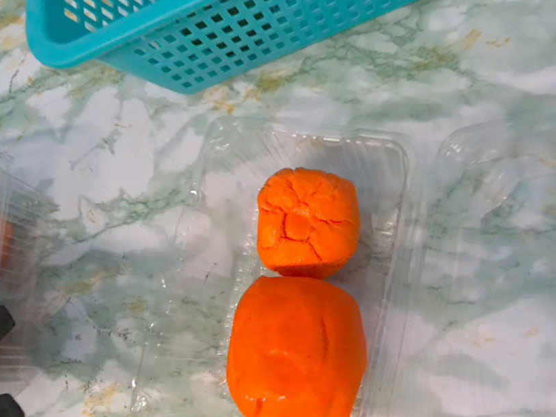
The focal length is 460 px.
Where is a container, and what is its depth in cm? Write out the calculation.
Position in the image: (185, 407)
Endpoints: (176, 268), (390, 328)
Size in the image = √((390 - 176)² + (328 - 268)²) = 222 px
True size ≈ 15.0 cm
Distance = focal length · true size / size in the image = 460 · 15.0 / 222 = 31.1 cm
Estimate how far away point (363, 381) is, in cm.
26.4
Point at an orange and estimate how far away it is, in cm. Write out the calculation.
Position in the image: (298, 354)
Endpoints: (228, 352), (367, 354)
Size in the image = √((367 - 228)² + (354 - 352)²) = 139 px
True size ≈ 7.0 cm
Distance = focal length · true size / size in the image = 460 · 7.0 / 139 = 23.2 cm
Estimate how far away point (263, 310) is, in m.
0.227
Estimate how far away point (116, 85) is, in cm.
38.3
